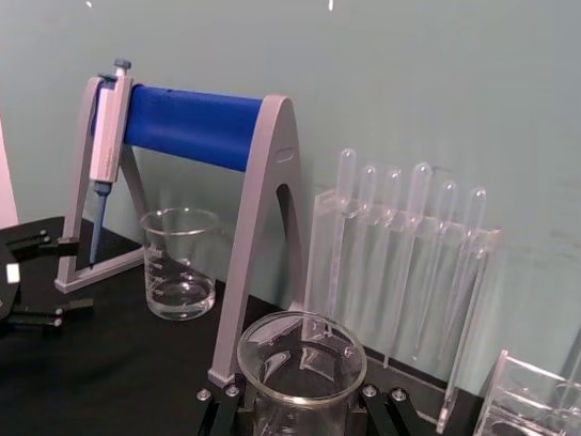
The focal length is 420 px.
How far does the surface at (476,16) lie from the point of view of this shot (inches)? 13.6 inches
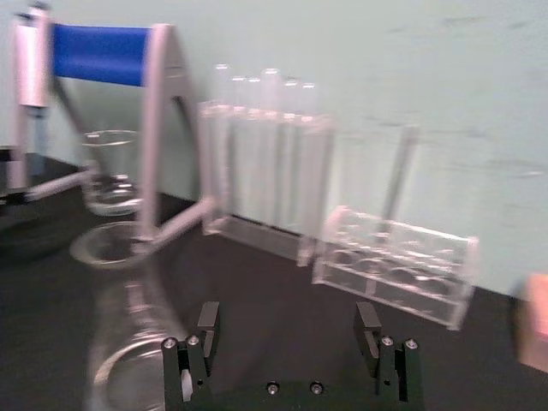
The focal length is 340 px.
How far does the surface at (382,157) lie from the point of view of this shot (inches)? 16.0 inches
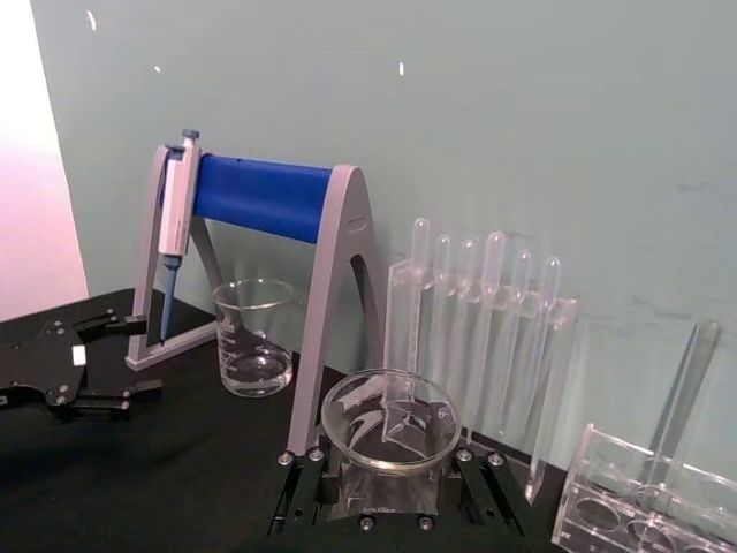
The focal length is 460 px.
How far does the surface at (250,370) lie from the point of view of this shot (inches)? 20.3 inches
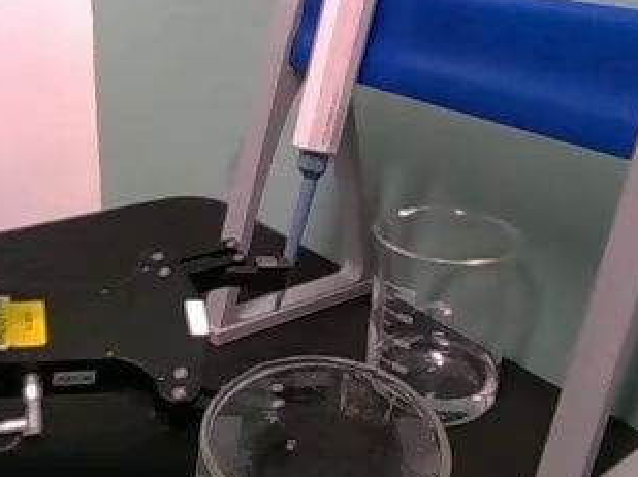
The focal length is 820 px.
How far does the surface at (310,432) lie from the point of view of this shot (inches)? 6.9 inches
